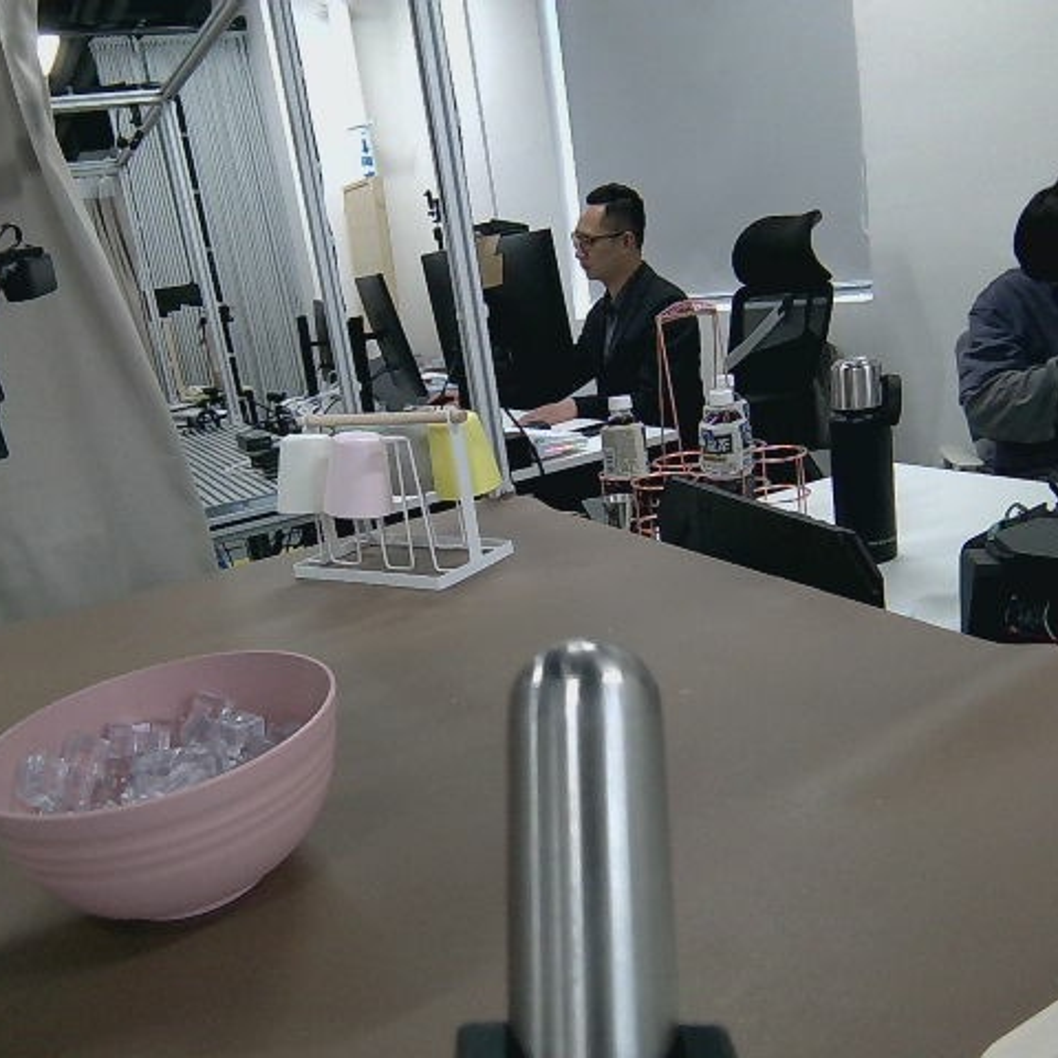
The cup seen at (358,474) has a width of 0.067 m.
